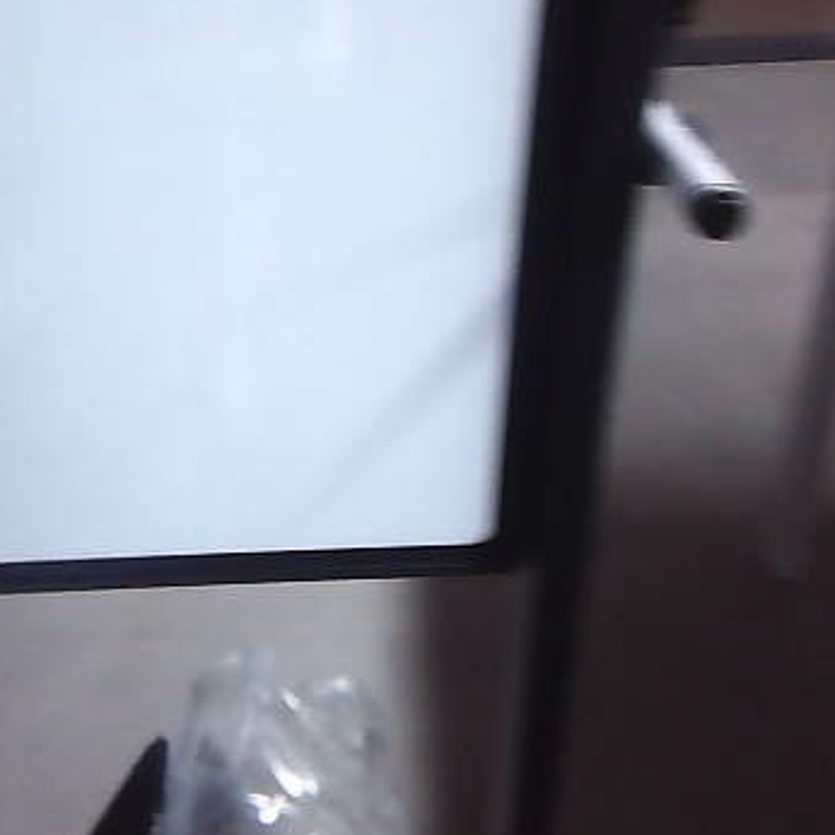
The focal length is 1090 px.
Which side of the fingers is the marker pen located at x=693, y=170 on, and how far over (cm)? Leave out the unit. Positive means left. -13.9
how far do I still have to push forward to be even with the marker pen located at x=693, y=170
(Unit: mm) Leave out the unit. 283
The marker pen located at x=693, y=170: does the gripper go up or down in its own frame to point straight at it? down
